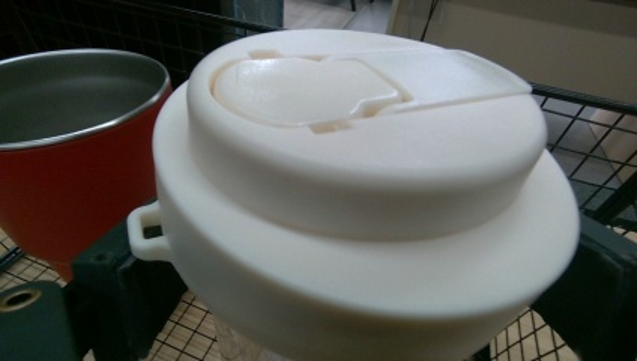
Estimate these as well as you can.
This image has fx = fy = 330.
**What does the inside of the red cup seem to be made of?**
It looks like it's made of metal, probably stainless steel.

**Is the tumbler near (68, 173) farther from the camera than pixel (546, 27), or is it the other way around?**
Pixel (546, 27) is the farther one.

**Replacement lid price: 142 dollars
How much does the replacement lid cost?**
142 dollars

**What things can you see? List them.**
White lidded cup, red metal-lined cup, black wire mesh, dark gripper parts

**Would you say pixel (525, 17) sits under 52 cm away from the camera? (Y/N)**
N.

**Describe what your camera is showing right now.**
A white lid with a flip-style top fills most of the view, with an open red cup to its left and black wire mesh around them.

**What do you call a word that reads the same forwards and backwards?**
A palindrome

